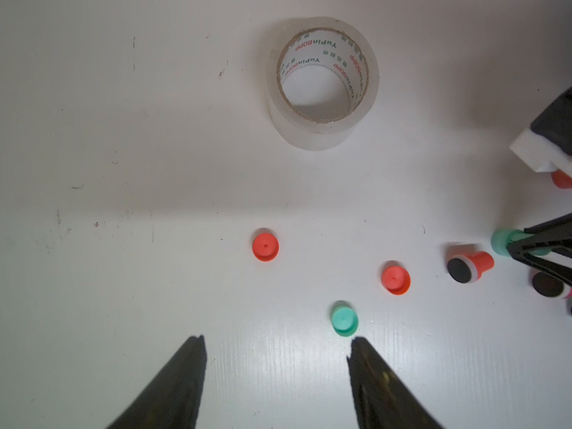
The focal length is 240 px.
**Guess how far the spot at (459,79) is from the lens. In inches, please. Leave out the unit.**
10.3

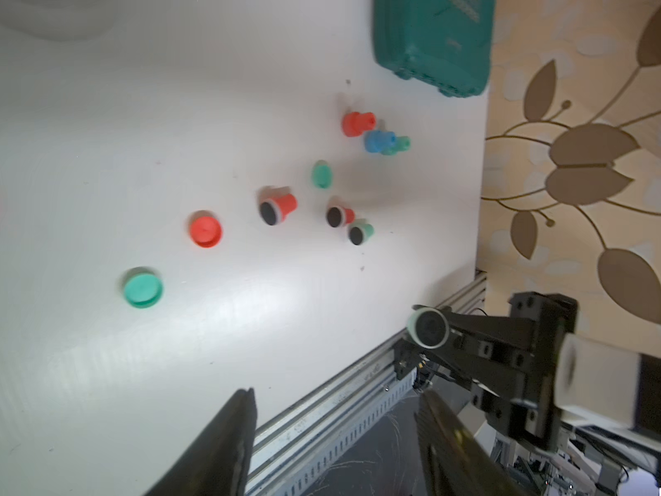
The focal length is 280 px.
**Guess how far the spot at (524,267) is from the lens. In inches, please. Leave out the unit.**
26.3

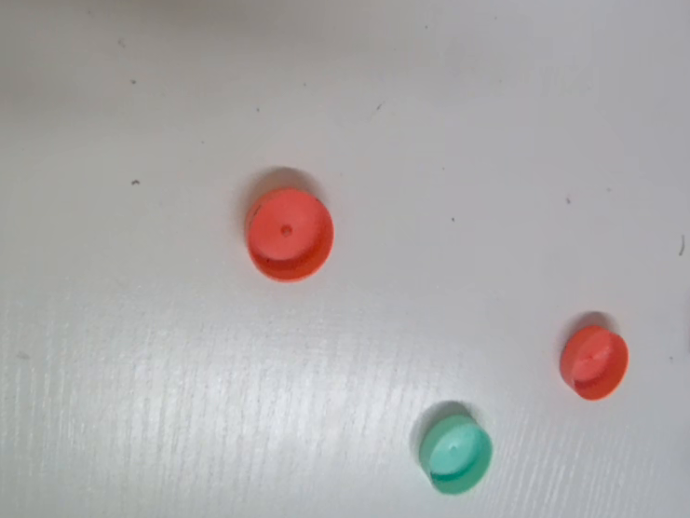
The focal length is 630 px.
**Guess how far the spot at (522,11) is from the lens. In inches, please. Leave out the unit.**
7.7

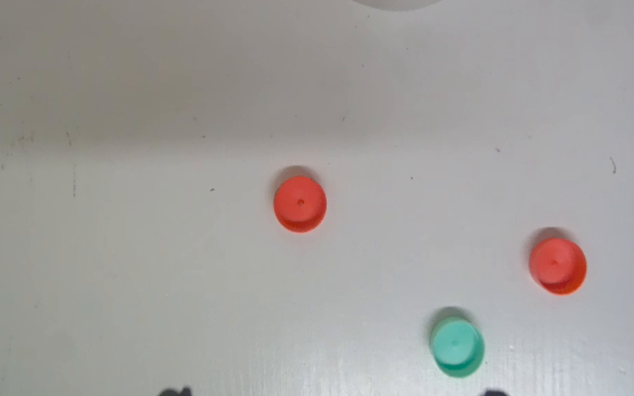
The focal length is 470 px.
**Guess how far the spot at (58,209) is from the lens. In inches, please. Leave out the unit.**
9.5

